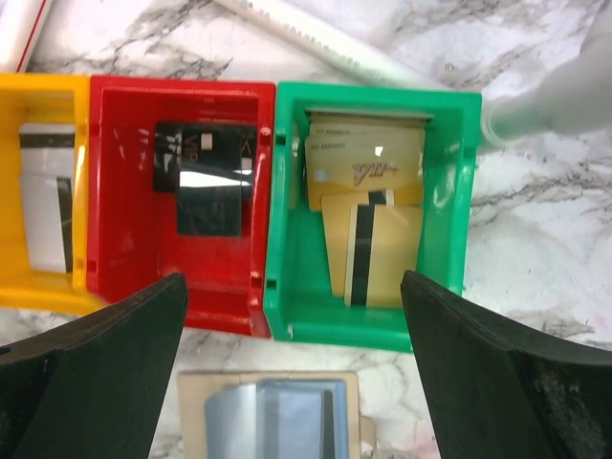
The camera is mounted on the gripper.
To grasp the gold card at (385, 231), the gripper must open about 2.1 inches.
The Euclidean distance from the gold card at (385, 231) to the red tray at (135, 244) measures 7.6 inches.
